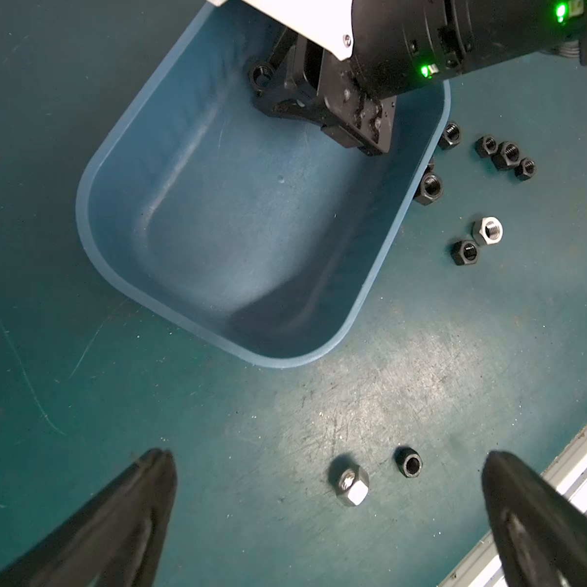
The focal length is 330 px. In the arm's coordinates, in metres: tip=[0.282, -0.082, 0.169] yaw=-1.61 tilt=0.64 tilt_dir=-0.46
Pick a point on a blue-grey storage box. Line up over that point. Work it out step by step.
Blue-grey storage box: pixel (221, 244)
Where the gripper would land: (267, 381)
Offset right in the picture ≈ -0.036 m
Offset up in the picture ≈ 0.095 m
Picture right, in the arm's axes = (cos(yaw), sin(yaw)) = (cos(-1.61), sin(-1.61)) = (-0.039, -0.999)
Picture up, in the arm's axes = (-sin(yaw), cos(yaw)) = (0.999, -0.039)
Move = offset right × picture right + offset up × picture up = -0.036 × (-0.039, -0.999) + 0.095 × (0.999, -0.039) = (0.096, 0.032) m
New position = tip + move = (0.282, -0.082) + (0.096, 0.032) = (0.378, -0.050) m
Distance to move = √(0.096² + 0.032²) = 0.101 m
Lined up before moving (within 0.02 m)? 0.101 ≥ 0.02, so no
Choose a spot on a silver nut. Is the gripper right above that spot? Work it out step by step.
Silver nut: pixel (349, 480)
Where the gripper would land: (267, 381)
Offset right in the picture ≈ 0.063 m
Offset up in the picture ≈ -0.071 m
Picture right, in the arm's axes = (cos(yaw), sin(yaw)) = (cos(-1.61), sin(-1.61)) = (-0.039, -0.999)
Picture up, in the arm's axes = (-sin(yaw), cos(yaw)) = (0.999, -0.039)
Move = offset right × picture right + offset up × picture up = 0.063 × (-0.039, -0.999) + (-0.071) × (0.999, -0.039) = (-0.073, -0.060) m
New position = tip + move = (0.282, -0.082) + (-0.073, -0.060) = (0.209, -0.142) m
Distance to move = √((-0.073)² + (-0.060)²) = 0.094 m
Lined up (within 0.02 m)? 0.094 ≥ 0.02, so no
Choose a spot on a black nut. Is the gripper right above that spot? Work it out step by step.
Black nut: pixel (408, 462)
Where the gripper would land: (267, 381)
Offset right in the picture ≈ 0.117 m
Offset up in the picture ≈ -0.067 m
Picture right, in the arm's axes = (cos(yaw), sin(yaw)) = (cos(-1.61), sin(-1.61)) = (-0.039, -0.999)
Picture up, in the arm's axes = (-sin(yaw), cos(yaw)) = (0.999, -0.039)
Move = offset right × picture right + offset up × picture up = 0.117 × (-0.039, -0.999) + (-0.067) × (0.999, -0.039) = (-0.071, -0.114) m
New position = tip + move = (0.282, -0.082) + (-0.071, -0.114) = (0.211, -0.196) m
Distance to move = √((-0.071)² + (-0.114)²) = 0.134 m
Lined up (within 0.02 m)? 0.134 ≥ 0.02, so no
